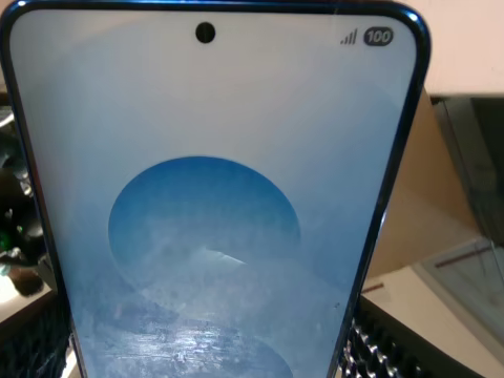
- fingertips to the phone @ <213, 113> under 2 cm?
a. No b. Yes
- a. No
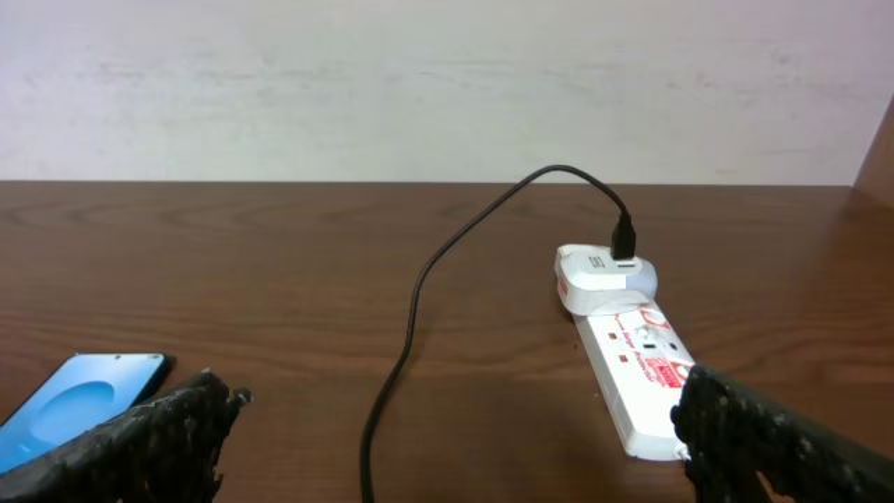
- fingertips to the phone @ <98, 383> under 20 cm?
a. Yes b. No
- b. No
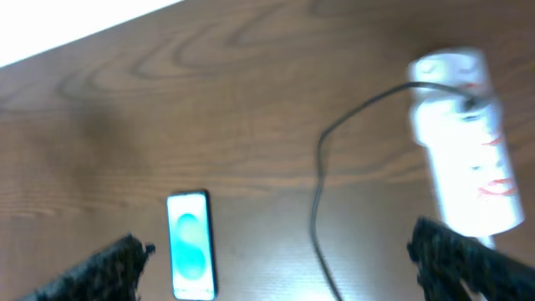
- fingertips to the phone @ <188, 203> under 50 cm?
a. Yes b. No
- a. Yes
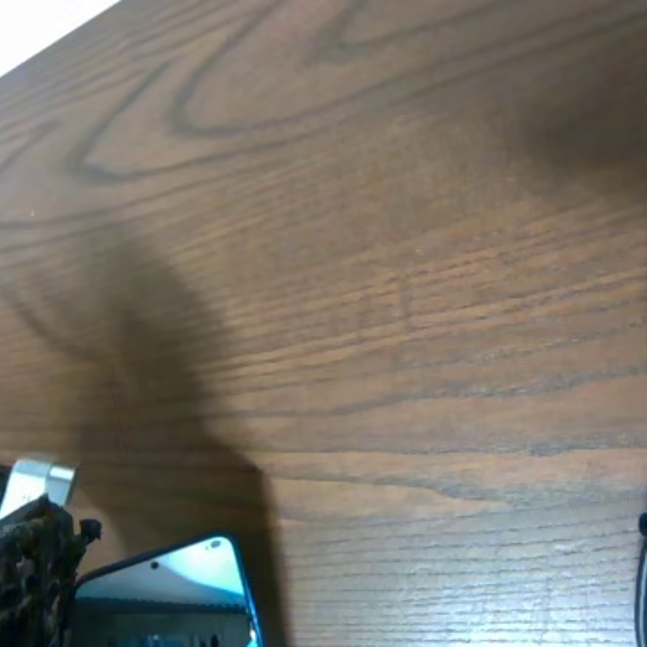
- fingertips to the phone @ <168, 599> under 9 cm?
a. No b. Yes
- a. No
